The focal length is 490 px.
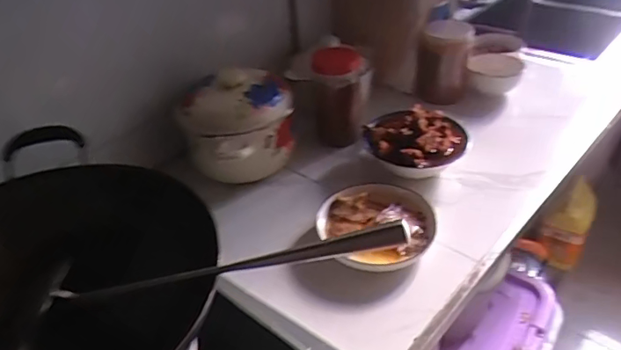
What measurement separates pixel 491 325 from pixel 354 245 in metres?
0.803

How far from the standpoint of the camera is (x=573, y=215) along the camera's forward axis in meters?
1.621

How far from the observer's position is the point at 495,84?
108.4cm

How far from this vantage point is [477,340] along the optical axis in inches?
42.36

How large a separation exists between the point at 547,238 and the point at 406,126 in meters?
1.049

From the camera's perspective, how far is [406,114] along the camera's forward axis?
90.2 centimetres

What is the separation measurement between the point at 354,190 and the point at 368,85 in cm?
32.3

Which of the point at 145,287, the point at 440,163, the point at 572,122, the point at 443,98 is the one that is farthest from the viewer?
the point at 443,98

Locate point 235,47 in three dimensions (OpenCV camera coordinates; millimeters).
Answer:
(-167, -282, 1094)

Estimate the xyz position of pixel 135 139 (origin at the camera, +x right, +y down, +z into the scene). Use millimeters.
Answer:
(-307, -63, 867)

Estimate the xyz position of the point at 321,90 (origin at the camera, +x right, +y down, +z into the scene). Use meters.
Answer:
(0.021, -0.165, 0.958)

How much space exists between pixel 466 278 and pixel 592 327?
1.331 meters

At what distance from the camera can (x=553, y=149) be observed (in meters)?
0.946

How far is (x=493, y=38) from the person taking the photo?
49.86 inches

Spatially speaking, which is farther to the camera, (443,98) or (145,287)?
(443,98)

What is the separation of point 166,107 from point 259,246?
0.295 metres

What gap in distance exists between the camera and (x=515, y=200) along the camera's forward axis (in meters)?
0.836

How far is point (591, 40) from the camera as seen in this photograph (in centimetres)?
179.5

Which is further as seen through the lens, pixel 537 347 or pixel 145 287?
pixel 537 347

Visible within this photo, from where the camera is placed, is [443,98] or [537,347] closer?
[537,347]

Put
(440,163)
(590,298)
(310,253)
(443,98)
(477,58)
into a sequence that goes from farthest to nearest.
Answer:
1. (590,298)
2. (443,98)
3. (477,58)
4. (440,163)
5. (310,253)

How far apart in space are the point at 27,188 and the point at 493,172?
714 millimetres

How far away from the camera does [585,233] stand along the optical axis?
165.7cm
